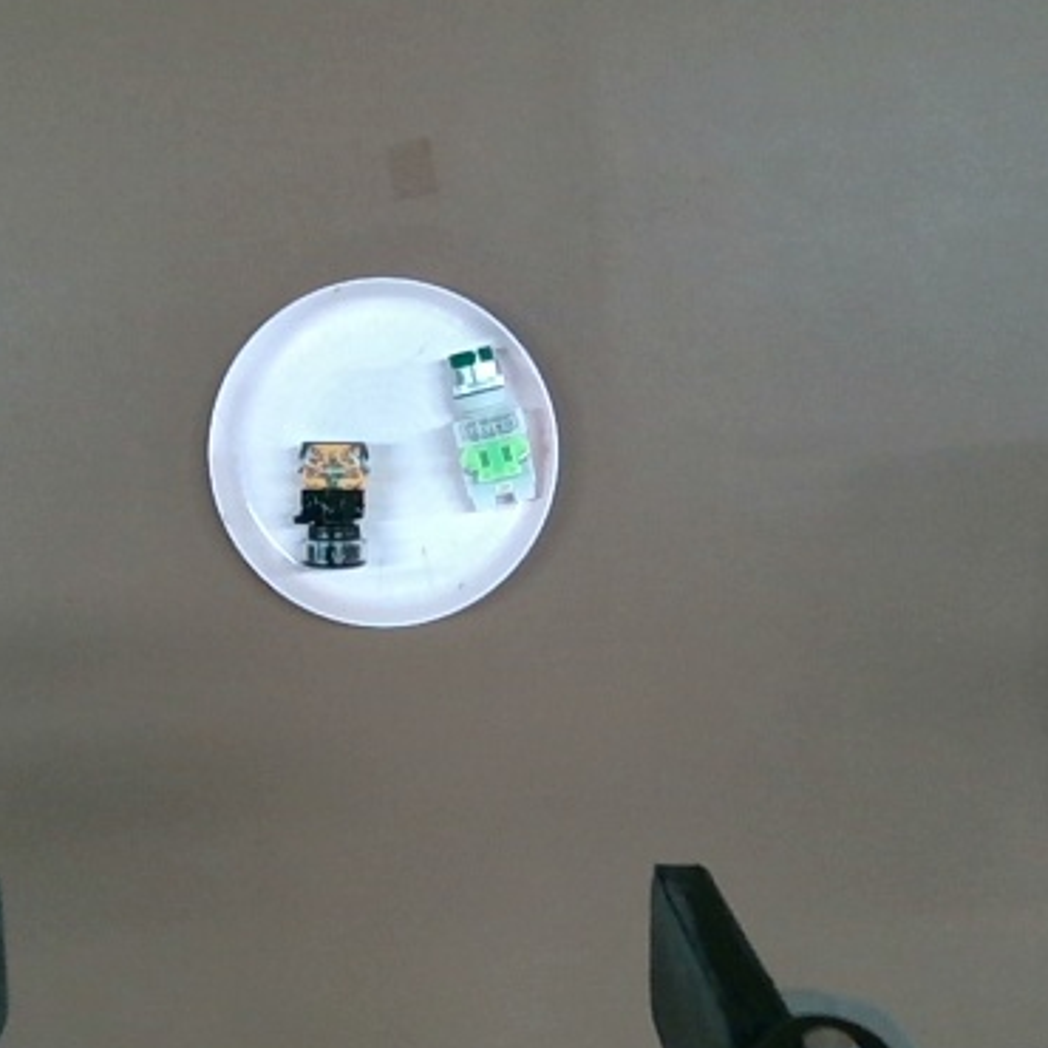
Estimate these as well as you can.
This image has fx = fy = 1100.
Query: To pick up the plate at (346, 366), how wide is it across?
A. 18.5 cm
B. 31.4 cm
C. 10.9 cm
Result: A. 18.5 cm
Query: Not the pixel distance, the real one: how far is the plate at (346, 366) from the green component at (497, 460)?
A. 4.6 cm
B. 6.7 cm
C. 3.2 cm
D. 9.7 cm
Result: D. 9.7 cm
